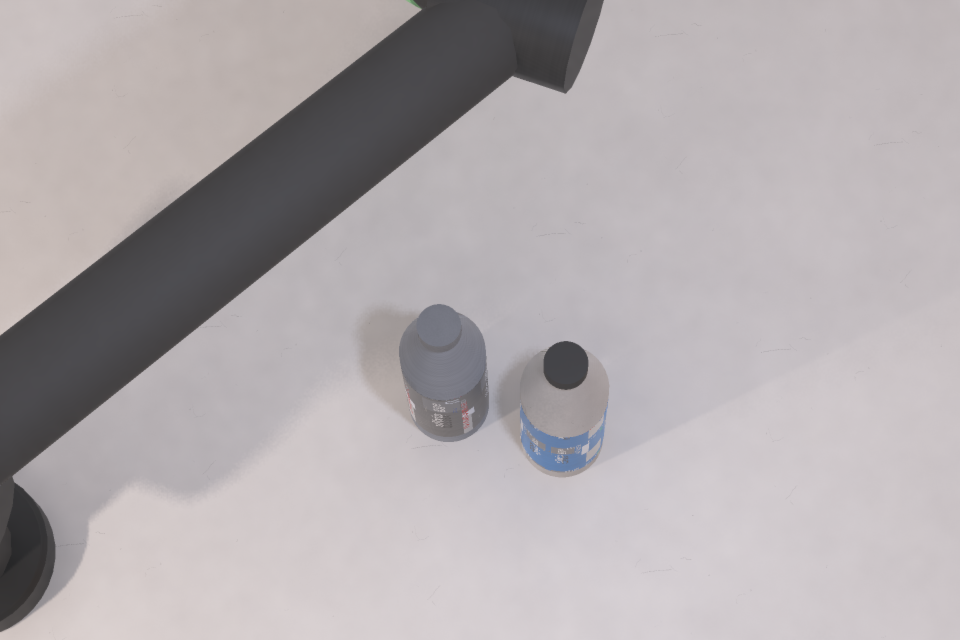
How much farther from the camera is point [21, 571] than point [284, 197]? Answer in a sentence. From the camera, point [21, 571] is more distant than point [284, 197] by 0.22 m.
Which is closer to the camera if you compare point [24, 365] and point [565, 463]? Answer in a sentence. Of point [24, 365] and point [565, 463], the one in front from the camera's view is point [24, 365].
How much distance separates the camera from the bottle at [445, 374]? Answer in a sentence. The camera is separated from the bottle at [445, 374] by 1.43 m.
Give the depth of point [568, 69] relative to the camera. Answer in a sentence. Point [568, 69] is at a depth of 1.36 m.
What's the camera's distance to point [828, 30]? Answer in a sentence. In camera coordinates, point [828, 30] has a depth of 1.67 m.
distance the bottle at [445, 374] and point [568, 69]
Answer in a sentence. A straight line from the bottle at [445, 374] to point [568, 69] would be 0.23 m long.
